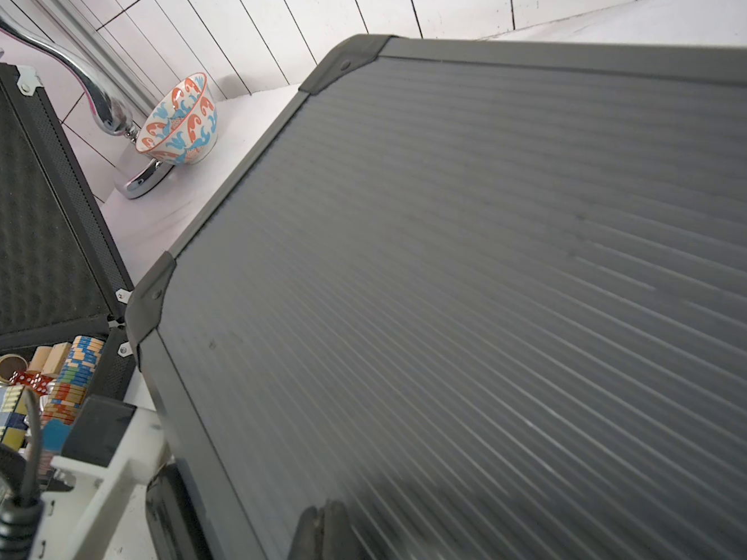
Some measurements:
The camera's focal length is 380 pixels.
Input: remaining fingertip advance to the black case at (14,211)? A rough figure will do.
Output: 316 millimetres.
Input: How far should the hand move laterally to line up with the black case? A rough figure will do.
Output: Left by 316 millimetres.
Input: Report the black case's offset above or below the gripper's aim line in the gripper's frame. A rough figure will do.
Output: Up by 8 millimetres.
